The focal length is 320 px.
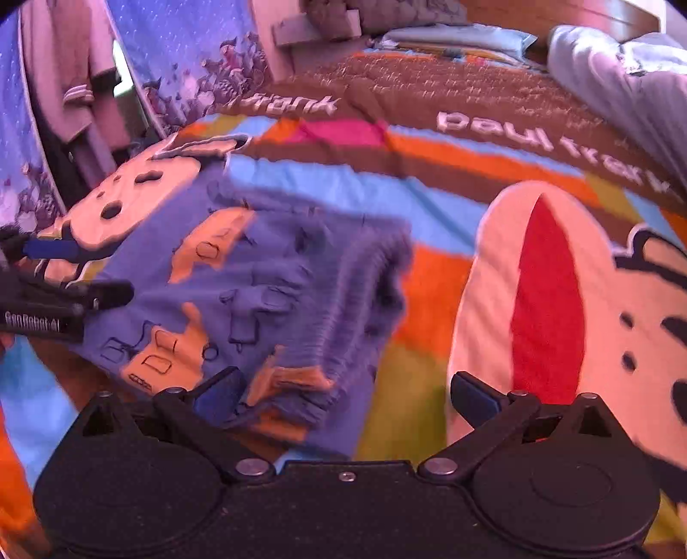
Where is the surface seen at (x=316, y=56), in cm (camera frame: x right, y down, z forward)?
(-13.9, -106.9, 113.9)

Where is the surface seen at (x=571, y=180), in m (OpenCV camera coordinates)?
(0.247, -0.128, 0.275)

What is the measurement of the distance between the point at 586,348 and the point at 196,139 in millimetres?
533

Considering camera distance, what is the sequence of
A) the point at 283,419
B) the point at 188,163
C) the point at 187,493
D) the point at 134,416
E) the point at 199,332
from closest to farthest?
the point at 187,493 → the point at 134,416 → the point at 283,419 → the point at 199,332 → the point at 188,163

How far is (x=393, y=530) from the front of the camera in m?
0.041

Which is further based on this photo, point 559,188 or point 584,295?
point 559,188

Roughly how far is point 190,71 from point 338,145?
0.826m

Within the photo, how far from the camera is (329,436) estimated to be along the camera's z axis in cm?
12.1

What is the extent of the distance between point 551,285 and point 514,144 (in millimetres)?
250

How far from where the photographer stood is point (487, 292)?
0.189 metres

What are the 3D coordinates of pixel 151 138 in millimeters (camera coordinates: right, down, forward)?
(-791, -636, 1007)

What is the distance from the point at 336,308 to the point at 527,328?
4.58 inches

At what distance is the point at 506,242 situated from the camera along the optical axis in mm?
218

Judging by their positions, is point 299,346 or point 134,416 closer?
point 134,416

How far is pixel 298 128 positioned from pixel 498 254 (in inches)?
13.44

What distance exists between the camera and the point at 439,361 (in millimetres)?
159

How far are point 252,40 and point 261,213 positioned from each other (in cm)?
117.1

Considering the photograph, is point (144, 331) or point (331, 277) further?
point (144, 331)

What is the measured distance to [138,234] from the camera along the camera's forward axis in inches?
7.88

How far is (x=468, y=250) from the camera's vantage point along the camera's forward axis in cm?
21.6

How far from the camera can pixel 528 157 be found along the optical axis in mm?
312

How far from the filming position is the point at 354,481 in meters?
0.053

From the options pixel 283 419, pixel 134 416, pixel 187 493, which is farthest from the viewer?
pixel 283 419
